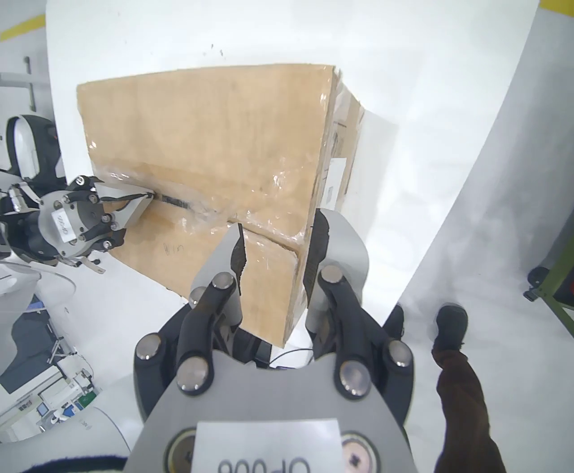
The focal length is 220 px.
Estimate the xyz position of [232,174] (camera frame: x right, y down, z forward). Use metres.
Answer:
(-0.039, -0.045, 0.177)

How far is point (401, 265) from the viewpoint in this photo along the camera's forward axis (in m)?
0.291

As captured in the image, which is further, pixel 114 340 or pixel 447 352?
pixel 114 340

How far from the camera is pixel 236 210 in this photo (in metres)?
0.188

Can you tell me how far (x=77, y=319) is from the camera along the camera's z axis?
2971mm

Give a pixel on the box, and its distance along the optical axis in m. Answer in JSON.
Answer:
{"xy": [201, 120], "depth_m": 0.173}

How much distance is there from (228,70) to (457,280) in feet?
3.376

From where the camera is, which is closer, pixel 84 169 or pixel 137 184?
pixel 137 184

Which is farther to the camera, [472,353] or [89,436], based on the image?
[472,353]

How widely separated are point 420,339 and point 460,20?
1.134m

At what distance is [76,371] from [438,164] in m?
5.665

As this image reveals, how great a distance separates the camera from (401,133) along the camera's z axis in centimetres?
23.9

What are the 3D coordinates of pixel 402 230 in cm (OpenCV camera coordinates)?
(16.1, 0.1, 27.5)

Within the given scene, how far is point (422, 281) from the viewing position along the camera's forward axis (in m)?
0.859

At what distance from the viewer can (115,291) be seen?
214.7 centimetres

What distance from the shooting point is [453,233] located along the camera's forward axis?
2.476ft

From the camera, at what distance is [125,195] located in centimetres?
22.4

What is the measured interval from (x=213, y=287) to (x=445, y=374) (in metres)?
1.008
